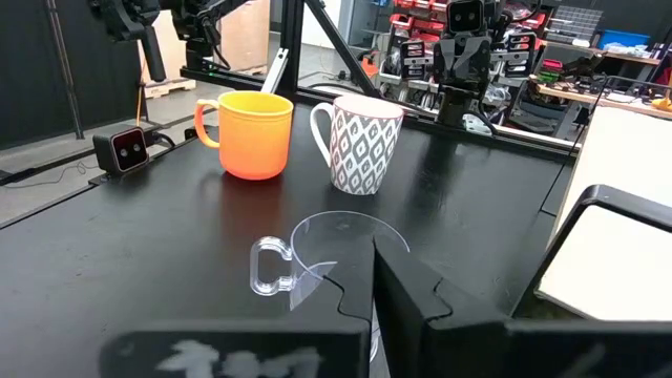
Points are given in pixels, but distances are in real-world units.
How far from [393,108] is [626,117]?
244 millimetres

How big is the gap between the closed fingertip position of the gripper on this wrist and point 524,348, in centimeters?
7.6

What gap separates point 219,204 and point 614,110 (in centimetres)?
45.0

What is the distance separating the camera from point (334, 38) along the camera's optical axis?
2.149 ft

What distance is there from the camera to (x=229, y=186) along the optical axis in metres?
0.40

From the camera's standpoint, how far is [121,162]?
0.38 m

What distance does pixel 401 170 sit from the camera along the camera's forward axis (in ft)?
1.65

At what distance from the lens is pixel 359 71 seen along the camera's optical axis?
2.224 feet

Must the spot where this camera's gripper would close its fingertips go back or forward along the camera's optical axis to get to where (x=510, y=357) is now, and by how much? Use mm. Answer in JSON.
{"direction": "back", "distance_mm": 75}

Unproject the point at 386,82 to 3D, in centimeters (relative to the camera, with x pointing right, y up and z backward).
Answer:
(30.8, 65.8, -205.5)

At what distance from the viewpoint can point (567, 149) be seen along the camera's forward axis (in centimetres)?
64.3

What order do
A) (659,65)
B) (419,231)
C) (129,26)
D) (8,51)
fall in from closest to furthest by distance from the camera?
(419,231) < (129,26) < (8,51) < (659,65)

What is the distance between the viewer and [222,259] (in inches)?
11.39

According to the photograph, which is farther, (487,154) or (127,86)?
(127,86)

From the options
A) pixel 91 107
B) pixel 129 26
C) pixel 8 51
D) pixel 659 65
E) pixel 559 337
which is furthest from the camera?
pixel 659 65

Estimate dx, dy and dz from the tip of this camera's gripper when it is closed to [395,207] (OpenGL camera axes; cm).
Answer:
(6.1, -0.3, -29.9)

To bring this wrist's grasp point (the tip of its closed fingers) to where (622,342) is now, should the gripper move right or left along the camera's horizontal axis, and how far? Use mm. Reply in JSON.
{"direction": "right", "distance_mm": 18}

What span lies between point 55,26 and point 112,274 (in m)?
2.61

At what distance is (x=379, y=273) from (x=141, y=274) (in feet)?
0.81

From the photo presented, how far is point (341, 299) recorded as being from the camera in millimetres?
63

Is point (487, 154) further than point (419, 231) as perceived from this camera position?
Yes

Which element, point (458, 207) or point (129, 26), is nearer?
point (458, 207)

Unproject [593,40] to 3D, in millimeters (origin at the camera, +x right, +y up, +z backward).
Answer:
(2338, 1359, -3018)

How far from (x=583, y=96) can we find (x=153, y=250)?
6.882ft

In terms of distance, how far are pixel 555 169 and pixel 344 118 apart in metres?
0.45

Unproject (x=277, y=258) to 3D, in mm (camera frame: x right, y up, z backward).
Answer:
(-52, -61, -299)

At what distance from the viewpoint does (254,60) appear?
3.74m
